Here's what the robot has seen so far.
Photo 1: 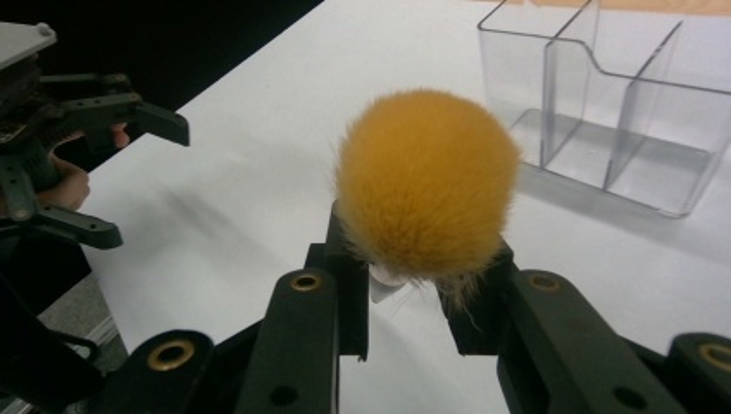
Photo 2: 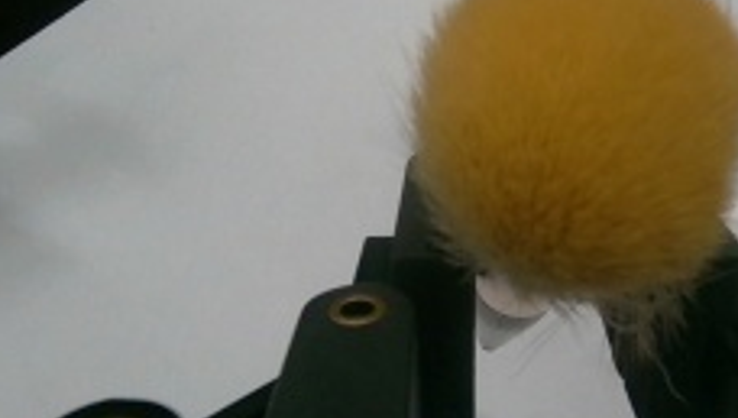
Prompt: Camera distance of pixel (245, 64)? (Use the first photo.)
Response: 53.6 centimeters.

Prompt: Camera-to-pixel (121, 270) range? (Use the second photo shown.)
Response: 36.6 centimeters from the camera.

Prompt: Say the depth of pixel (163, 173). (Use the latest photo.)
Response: Looks like 40.5 centimeters.

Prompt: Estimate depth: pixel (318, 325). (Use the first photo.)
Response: Looks like 6.1 centimeters.

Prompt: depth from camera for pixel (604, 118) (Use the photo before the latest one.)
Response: Depth: 19.8 centimeters.

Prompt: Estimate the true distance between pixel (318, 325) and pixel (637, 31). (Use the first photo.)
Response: Roughly 25.2 centimeters.

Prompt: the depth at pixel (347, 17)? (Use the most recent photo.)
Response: Pixel (347, 17) sits about 44.7 centimeters away.

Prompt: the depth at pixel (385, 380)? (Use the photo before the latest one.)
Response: The depth is 20.9 centimeters.

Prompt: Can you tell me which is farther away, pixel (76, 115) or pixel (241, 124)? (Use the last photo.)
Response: Probably pixel (76, 115).

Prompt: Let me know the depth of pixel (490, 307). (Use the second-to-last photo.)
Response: 7.8 centimeters.

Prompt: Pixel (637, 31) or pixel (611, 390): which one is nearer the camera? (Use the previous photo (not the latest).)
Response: Pixel (611, 390) is in front.

